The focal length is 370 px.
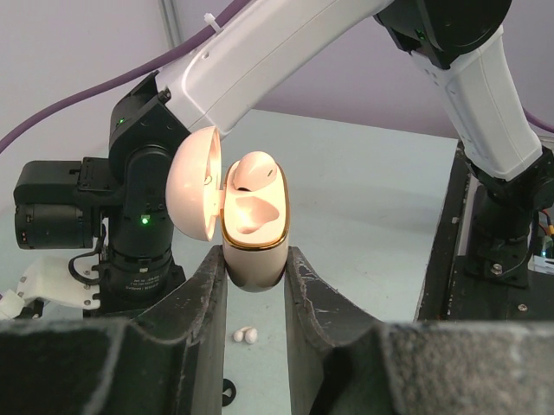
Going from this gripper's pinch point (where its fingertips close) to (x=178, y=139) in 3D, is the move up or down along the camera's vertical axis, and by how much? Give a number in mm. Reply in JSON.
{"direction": "up", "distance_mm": 66}

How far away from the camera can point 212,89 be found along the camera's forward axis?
253 mm

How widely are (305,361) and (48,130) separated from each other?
31.49 inches

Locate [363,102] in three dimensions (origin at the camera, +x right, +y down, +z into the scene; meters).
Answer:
(0.191, -0.235, 0.836)

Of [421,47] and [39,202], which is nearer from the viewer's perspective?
[39,202]

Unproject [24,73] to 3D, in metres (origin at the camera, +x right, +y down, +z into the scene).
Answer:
(-0.450, -0.240, 0.645)

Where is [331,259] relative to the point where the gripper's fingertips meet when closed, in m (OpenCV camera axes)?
(0.082, 0.055, 0.373)

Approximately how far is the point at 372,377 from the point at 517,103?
1.300ft

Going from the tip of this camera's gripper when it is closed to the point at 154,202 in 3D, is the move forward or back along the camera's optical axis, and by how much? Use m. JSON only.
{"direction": "forward", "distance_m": 0.129}

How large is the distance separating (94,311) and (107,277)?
0.037 metres

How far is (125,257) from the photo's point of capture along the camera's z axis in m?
0.316

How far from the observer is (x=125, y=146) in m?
0.254

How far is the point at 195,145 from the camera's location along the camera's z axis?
12.0 centimetres

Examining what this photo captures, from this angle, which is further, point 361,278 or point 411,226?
point 411,226

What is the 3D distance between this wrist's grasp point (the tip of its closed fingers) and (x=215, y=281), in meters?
0.047

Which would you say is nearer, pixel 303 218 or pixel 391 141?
pixel 303 218

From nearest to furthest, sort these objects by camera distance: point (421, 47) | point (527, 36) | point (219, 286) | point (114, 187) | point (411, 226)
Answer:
point (219, 286) < point (114, 187) < point (421, 47) < point (411, 226) < point (527, 36)

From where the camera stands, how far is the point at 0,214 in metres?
0.655

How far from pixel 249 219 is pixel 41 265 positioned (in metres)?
0.293

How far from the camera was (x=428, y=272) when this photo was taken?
19.69 inches

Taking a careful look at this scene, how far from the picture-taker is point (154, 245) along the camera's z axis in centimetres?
31.5

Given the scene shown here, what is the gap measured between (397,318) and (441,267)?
111 millimetres

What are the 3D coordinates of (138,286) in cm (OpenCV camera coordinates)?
(-12.5, 7.1, 33.0)

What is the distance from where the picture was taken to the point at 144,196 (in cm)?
27.2

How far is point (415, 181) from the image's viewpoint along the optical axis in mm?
649

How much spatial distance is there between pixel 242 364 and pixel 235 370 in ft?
0.035

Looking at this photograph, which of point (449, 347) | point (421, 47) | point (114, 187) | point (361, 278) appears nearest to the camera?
point (449, 347)
